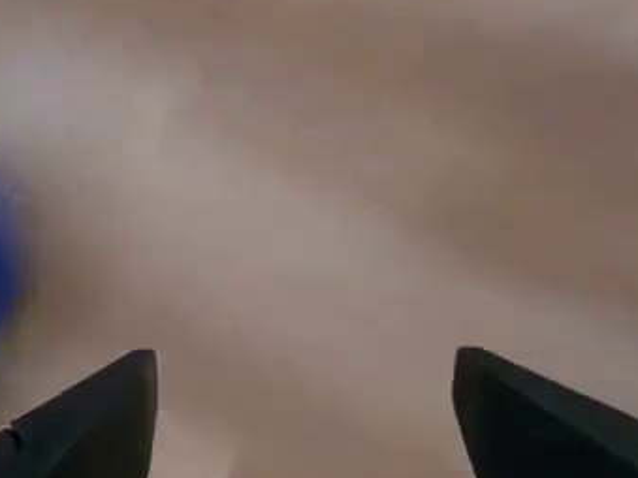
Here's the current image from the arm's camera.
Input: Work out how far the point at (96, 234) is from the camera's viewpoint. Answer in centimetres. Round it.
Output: It's about 23 cm away.
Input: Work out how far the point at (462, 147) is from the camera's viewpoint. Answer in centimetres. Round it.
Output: It's about 18 cm away.
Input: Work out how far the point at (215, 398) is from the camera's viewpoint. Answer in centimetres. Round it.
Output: It's about 21 cm away.
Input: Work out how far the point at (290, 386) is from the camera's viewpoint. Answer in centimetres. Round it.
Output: It's about 20 cm away.
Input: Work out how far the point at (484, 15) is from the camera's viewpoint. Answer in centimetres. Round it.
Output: It's about 17 cm away.
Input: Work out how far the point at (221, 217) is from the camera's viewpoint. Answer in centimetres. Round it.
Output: It's about 20 cm away.
